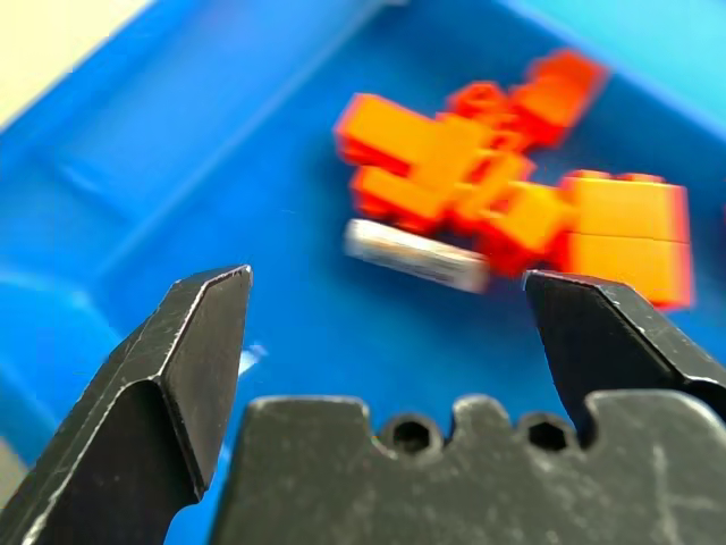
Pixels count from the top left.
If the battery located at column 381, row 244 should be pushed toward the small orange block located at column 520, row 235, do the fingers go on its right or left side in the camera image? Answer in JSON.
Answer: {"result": "left"}
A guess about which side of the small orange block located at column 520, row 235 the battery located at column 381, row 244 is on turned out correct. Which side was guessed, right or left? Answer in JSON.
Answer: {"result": "left"}
